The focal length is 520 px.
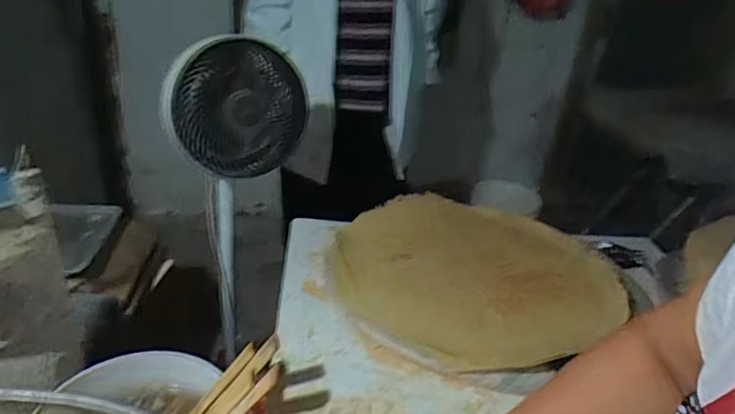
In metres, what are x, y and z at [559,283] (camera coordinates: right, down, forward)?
(0.406, 0.162, 1.098)

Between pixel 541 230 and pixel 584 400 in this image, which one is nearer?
pixel 584 400

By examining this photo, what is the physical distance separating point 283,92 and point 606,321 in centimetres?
82.3

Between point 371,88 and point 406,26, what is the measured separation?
20.0 centimetres

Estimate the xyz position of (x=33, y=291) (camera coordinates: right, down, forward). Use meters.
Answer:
(-0.532, 0.134, 0.826)

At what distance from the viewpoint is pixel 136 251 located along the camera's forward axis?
152.5 centimetres

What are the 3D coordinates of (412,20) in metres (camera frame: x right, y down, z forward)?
(0.131, -0.542, 1.510)

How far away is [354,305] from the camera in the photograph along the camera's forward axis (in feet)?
3.303

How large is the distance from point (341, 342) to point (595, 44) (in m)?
1.910

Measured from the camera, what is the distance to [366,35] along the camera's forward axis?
145.8 cm

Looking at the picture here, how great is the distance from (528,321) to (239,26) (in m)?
1.133

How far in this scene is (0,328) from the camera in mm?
804

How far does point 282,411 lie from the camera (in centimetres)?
76.9

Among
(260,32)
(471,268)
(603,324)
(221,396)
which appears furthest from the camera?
(260,32)

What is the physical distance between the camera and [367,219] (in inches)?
49.41

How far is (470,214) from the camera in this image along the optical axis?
128.4cm

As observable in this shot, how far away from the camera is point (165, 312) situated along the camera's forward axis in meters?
1.638

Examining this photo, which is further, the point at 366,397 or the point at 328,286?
the point at 328,286

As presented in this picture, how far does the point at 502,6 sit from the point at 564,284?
1410 millimetres

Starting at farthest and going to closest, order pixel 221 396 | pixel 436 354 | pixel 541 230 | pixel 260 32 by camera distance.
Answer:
pixel 260 32 → pixel 541 230 → pixel 436 354 → pixel 221 396

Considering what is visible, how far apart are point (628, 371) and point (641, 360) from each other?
0.014 metres

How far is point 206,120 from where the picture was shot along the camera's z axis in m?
1.029

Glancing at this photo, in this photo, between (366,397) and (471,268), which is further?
(471,268)
